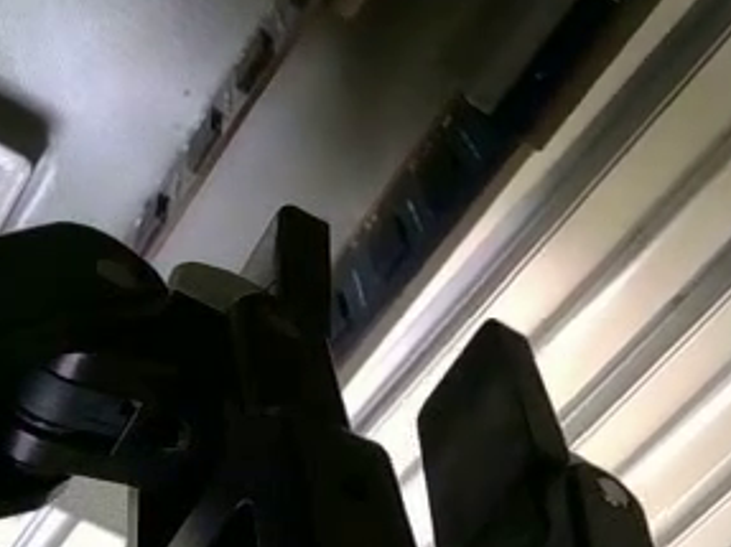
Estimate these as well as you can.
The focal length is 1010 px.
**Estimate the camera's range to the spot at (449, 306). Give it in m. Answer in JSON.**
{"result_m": 0.203}

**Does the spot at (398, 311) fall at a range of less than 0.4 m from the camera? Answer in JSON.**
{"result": true}

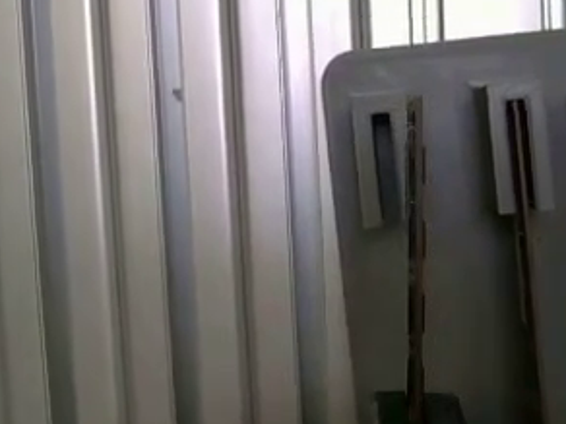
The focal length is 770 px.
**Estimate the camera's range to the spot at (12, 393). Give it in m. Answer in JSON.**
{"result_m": 0.249}

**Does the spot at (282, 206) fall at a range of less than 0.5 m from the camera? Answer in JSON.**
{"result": true}

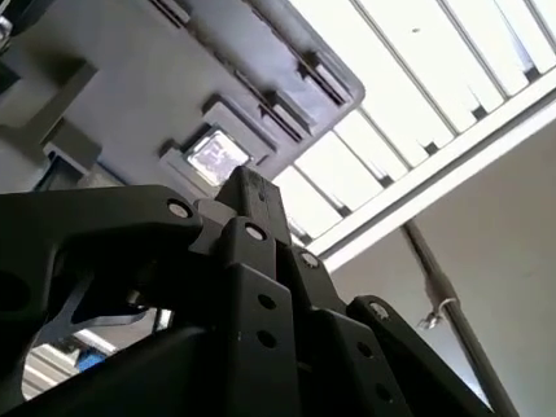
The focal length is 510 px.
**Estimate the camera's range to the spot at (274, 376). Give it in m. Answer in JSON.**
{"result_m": 0.075}

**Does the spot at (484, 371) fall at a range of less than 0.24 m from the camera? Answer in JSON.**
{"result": false}

